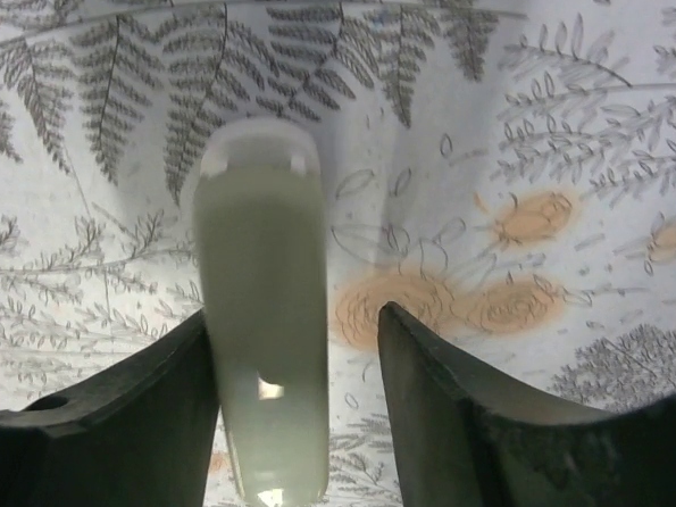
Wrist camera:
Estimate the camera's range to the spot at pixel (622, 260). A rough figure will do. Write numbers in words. six inches
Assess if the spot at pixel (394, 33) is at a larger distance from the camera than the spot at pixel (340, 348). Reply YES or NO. NO
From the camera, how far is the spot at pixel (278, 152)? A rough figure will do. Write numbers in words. four inches
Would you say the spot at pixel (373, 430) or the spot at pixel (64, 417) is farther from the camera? the spot at pixel (373, 430)
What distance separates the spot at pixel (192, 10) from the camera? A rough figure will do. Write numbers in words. four inches
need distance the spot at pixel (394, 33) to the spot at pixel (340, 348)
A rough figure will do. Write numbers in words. five inches
